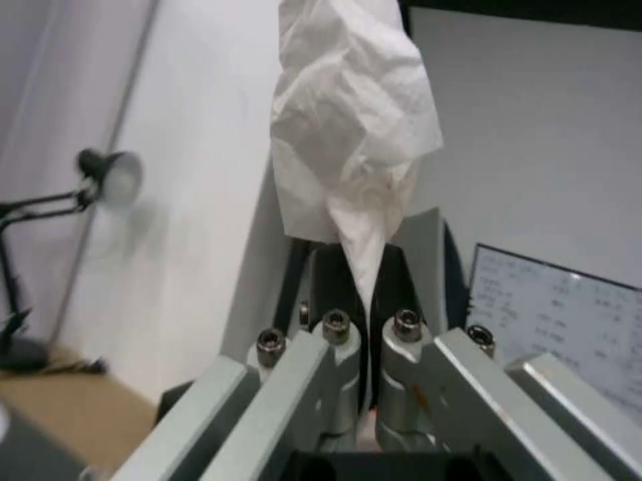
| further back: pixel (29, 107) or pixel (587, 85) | pixel (587, 85) |
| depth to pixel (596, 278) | 2.24 m |
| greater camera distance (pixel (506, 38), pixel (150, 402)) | pixel (506, 38) |
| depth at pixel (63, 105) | 1.04 m |
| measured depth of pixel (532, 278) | 2.35 m |
